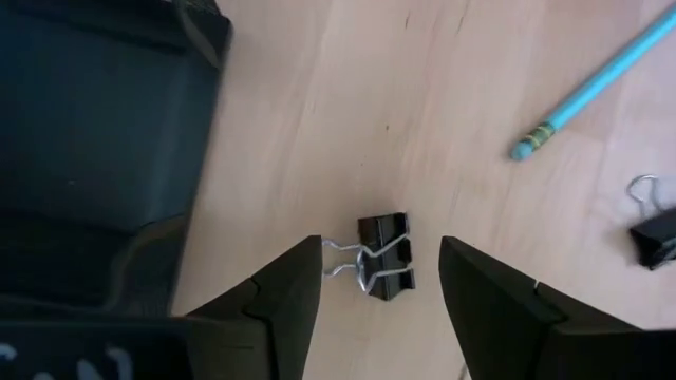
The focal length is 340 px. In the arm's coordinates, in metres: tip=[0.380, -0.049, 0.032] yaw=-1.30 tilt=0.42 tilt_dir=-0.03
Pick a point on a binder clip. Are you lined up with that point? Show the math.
Binder clip: pixel (381, 265)
Where the gripper would land: (354, 242)
Gap right in the picture ≈ 0.011 m
Gap up in the picture ≈ -0.009 m
Picture right, in the arm's axes = (cos(yaw), sin(yaw)) = (cos(-1.30), sin(-1.30)) = (0.267, -0.964)
Picture up, in the arm's axes = (-sin(yaw), cos(yaw)) = (0.964, 0.267)
Move = gap right * picture right + gap up * picture up = 0.011 * (0.267, -0.964) + (-0.009) * (0.964, 0.267) = (-0.006, -0.013) m
New position = tip + move = (0.380, -0.049) + (-0.006, -0.013) = (0.374, -0.062) m
Distance to move = sqrt((-0.006)^2 + (-0.013)^2) = 0.014 m
Lined up (within 0.02 m)? 0.014 < 0.02, so yes
